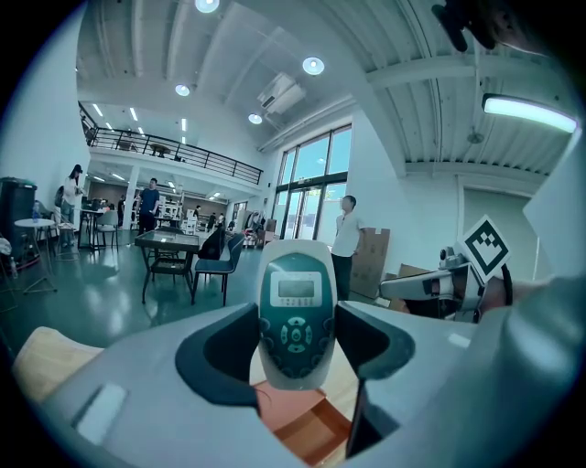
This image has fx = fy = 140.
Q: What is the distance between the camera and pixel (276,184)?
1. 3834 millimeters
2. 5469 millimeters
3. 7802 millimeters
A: 2.
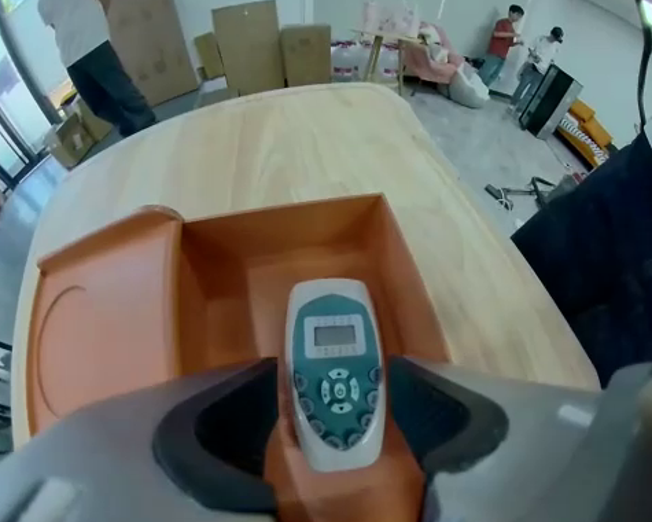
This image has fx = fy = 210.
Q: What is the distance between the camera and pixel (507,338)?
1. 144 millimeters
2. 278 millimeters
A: 1.
